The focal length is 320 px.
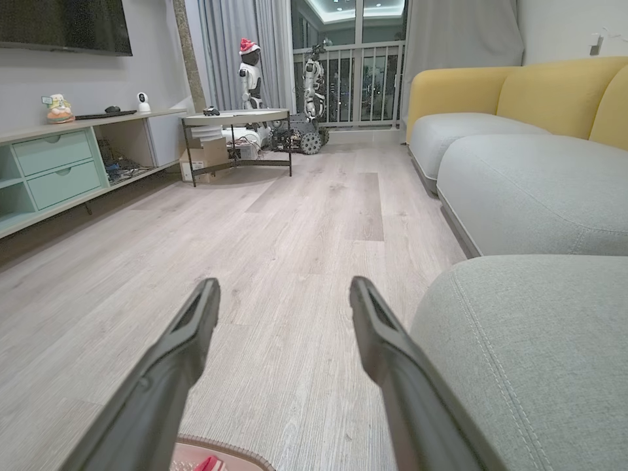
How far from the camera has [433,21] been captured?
3222mm

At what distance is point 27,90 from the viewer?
160.5 centimetres

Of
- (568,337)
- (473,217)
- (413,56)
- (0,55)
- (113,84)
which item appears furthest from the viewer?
(413,56)

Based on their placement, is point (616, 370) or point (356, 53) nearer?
point (616, 370)

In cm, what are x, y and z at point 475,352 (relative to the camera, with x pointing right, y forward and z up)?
(17.5, 37.4, -12.8)

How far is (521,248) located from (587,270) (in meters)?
0.332

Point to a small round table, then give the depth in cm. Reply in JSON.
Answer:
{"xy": [248, 116], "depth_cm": 225.7}

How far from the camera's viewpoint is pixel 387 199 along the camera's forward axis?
191.3 centimetres

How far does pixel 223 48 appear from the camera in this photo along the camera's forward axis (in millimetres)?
3442

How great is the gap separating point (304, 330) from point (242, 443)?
342 millimetres

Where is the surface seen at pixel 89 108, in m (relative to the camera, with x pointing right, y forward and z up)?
(-1.479, 2.009, 0.841)

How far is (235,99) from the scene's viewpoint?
359.3cm

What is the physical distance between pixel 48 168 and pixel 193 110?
5.957 feet

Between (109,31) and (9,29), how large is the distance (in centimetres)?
75.9

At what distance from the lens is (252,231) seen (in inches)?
61.13

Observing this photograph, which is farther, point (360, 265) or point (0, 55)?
point (0, 55)

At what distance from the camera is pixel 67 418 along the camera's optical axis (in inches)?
25.65

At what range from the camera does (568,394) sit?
29.8 centimetres
